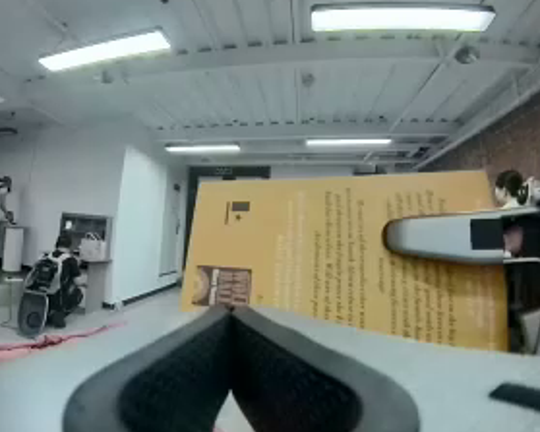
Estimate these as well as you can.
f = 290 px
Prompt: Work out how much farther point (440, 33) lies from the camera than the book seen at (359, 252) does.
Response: 6.3 feet.

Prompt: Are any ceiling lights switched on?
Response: Yes, several ceiling lights are on.

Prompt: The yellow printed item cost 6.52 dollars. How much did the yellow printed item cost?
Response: The yellow printed item cost 6.52 dollars.

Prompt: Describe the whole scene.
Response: A yellow book or panel covered in printed text stands sideways in front of the camera, with dark gripper fingers in the foreground and a grey and white device reaching in from the right. Behind it is a white-walled room with long lights on the ceiling and a brick wall on the right. A person is low down on the left, and another is partly visible at the right edge.

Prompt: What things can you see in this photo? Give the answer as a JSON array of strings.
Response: ["yellow book or printed panel", "gripper fingers", "grey and white gripper-like object", "white surface", "ceiling lights", "people", "white wall", "brick wall"]

